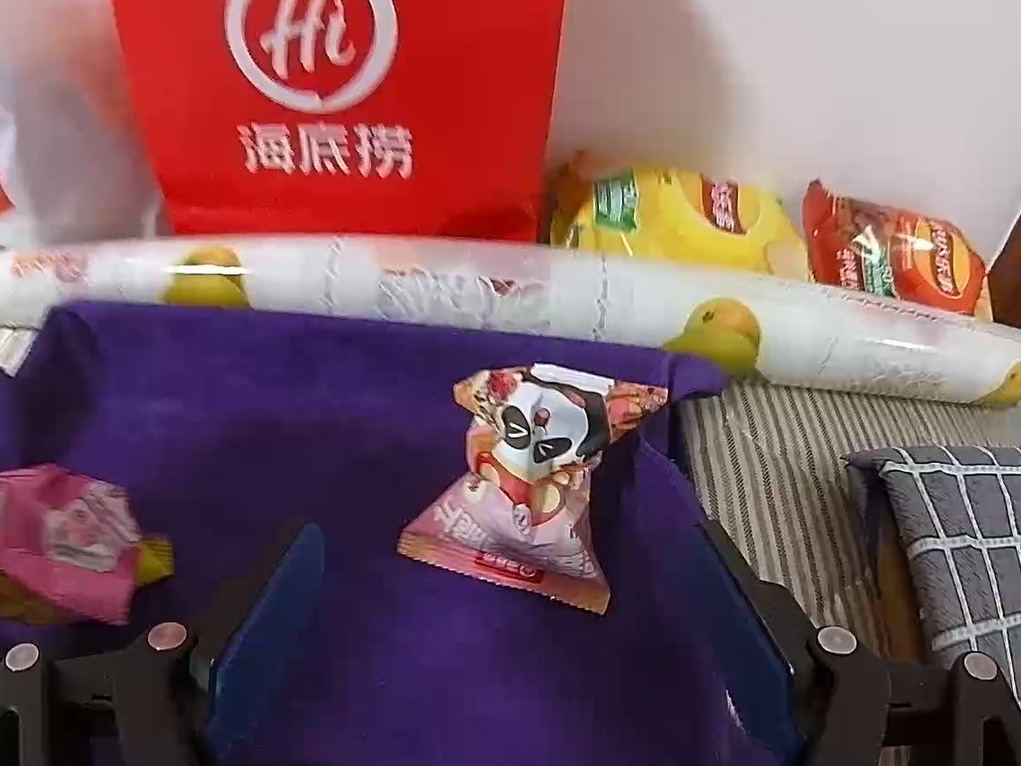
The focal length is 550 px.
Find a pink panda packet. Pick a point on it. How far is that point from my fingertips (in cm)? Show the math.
Where the fingertips would meet: at (508, 531), depth: about 12.9 cm
Pink panda packet: at (514, 523), depth: about 17.9 cm
Ahead = object depth - fingertip depth = 17.9 - 12.9 = 5.0 cm
Right of the fingertips: about 0.2 cm
Down from the fingertips: about 1.1 cm
Distance = sqrt(ahead^2 + right^2 + down^2) = sqrt(5.0^2 + 0.2^2 + 1.1^2) = 5.1 cm
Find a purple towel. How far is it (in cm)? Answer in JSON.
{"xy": [448, 722], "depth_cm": 16.4}
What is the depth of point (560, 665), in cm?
18.0
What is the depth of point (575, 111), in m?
0.34
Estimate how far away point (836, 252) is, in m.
0.32
